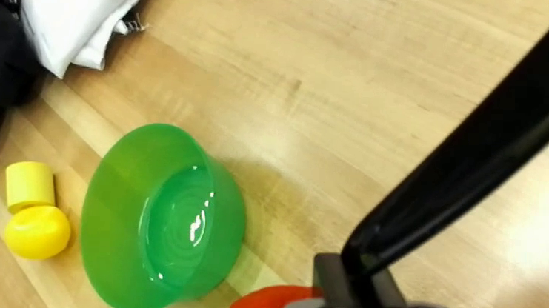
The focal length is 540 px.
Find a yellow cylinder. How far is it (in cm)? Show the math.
Pixel: (30, 184)
Edge pixels: (26, 161), (31, 206)
Apparent size = sqrt((31 - 26)^2 + (206 - 161)^2) = 45 px
Physical size ≈ 3.9 cm
Depth = focal length * physical size / apparent size = 540 * 3.9 / 45 = 46.8 cm
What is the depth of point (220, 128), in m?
0.38
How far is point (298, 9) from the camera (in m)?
0.35
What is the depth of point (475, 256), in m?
0.27
